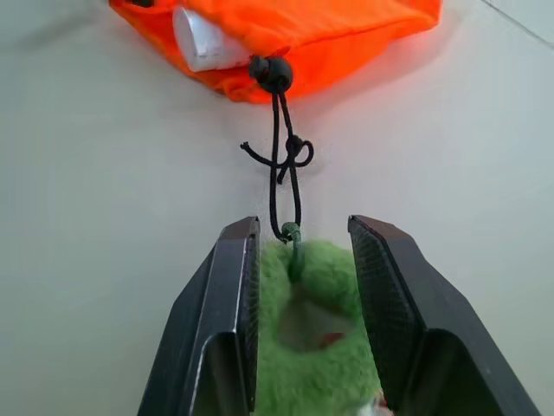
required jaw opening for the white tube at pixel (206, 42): 2.4cm.
